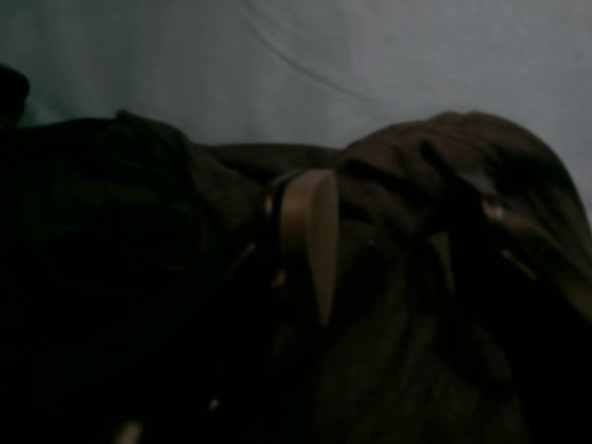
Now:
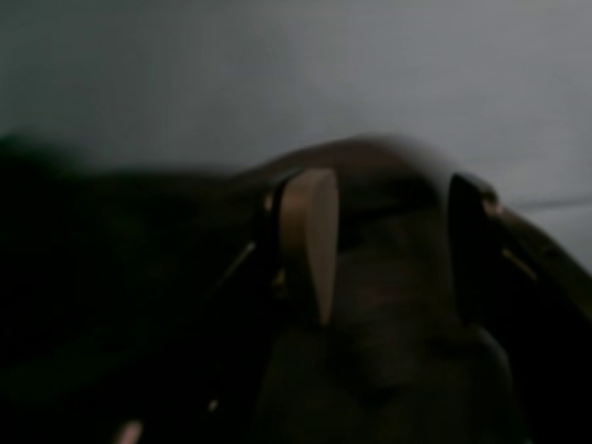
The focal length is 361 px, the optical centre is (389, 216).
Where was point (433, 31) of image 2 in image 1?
[538, 5]
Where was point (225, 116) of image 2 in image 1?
[325, 94]
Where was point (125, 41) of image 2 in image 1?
[234, 22]
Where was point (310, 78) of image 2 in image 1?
[408, 56]
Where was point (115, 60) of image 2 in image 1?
[226, 40]
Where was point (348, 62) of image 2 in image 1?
[447, 39]
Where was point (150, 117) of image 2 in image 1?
[255, 94]
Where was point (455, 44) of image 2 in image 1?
[562, 20]
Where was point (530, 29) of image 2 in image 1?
out of view
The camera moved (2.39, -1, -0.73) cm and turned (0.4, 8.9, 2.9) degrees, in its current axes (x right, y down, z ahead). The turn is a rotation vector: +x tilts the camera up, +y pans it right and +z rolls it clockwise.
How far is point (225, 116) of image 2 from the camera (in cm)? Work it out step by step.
Match in image 1: (325, 94)
Lens distortion: small
Without the rotation = (325, 94) rotated by (-0.4, -8.9, -2.9) degrees = (259, 97)
Shift in x = 259 - 225 = 34 px
Pixels from centre = 259 - 389 = -130 px
Depth = (focal length * move right - pixels from centre * move ahead) / shift = (361 * 2.39 - (-130) * (-0.73)) / 34 = (862.79 - 94.9) / 34 = 767.89 / 34 = 22.6 cm
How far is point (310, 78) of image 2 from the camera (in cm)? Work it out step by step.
Match in image 1: (408, 56)
Lens distortion: small
Without the rotation = (408, 56) rotated by (-0.4, -8.9, -2.9) degrees = (344, 59)
Shift in x = 344 - 310 = 34 px
Pixels from centre = 344 - 389 = -45 px
Depth = (focal length * move right - pixels from centre * move ahead) / shift = (361 * 2.39 - (-45) * (-0.73)) / 34 = (862.79 - 32.85) / 34 = 829.94 / 34 = 24.4 cm
